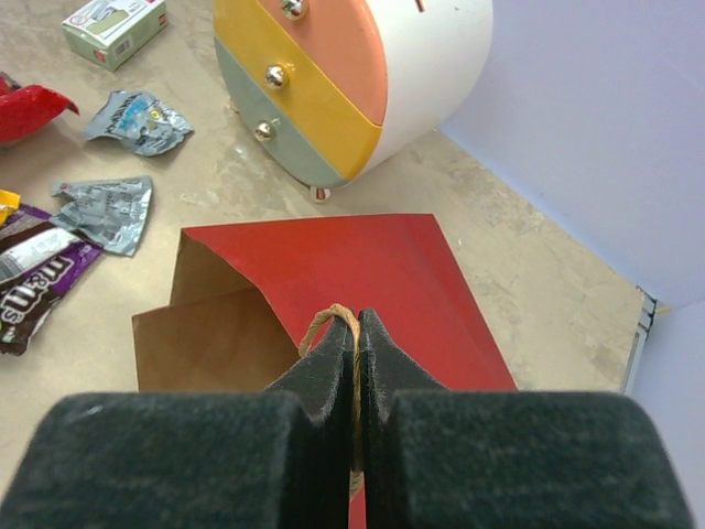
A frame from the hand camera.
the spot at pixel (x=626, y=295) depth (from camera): 25 in
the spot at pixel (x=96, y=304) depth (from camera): 16 in
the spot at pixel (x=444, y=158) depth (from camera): 25 in
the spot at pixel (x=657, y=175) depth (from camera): 21 in
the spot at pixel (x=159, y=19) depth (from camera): 21 in
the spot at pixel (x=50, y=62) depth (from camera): 19 in
